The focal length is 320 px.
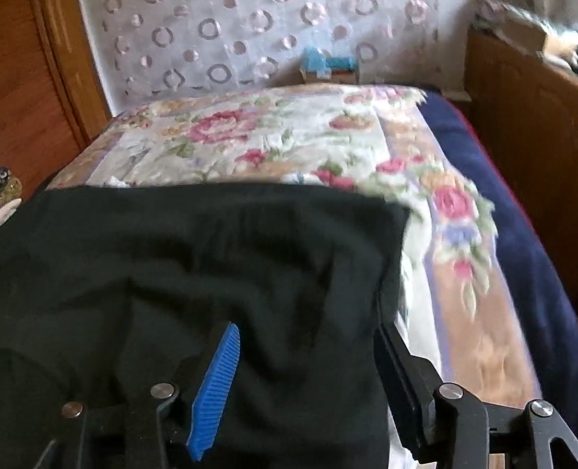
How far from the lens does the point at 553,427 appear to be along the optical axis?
1.87 inches

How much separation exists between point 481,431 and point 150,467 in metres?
0.071

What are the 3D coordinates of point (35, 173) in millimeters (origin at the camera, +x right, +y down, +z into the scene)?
(-829, -207, 803)

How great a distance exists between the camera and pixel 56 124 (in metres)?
0.888

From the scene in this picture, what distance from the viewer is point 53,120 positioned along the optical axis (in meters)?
0.872

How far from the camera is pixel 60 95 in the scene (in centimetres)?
89.1

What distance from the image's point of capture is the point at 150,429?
60 millimetres

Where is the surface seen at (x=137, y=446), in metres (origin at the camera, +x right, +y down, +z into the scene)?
(-0.034, 0.046, 0.054)

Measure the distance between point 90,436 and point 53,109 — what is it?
48.57 inches

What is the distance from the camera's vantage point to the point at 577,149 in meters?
0.834

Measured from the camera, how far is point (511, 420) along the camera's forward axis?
58 millimetres

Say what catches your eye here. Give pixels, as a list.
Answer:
- floral bedspread (309, 138)
- wooden cabinet (570, 164)

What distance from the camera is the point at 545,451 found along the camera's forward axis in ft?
0.137
